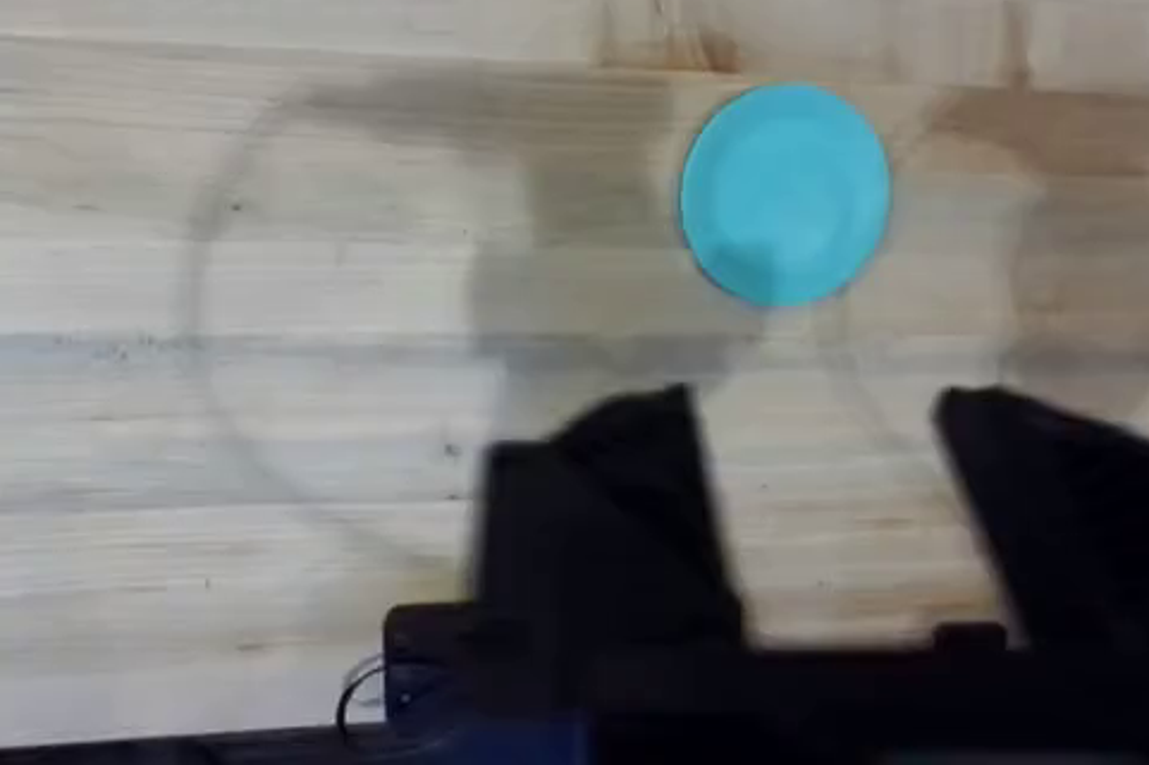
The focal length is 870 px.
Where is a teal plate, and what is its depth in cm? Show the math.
Pixel: (787, 175)
Edges: (785, 84), (785, 304)
Span in pixels = 304 - 84 = 220 px
Actual span ~ 11.5 cm
Depth = focal length * actual span / span in pixels = 870 * 11.5 / 220 = 45.5 cm
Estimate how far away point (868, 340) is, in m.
0.49
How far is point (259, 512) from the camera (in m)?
0.45
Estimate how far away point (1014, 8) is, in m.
0.47
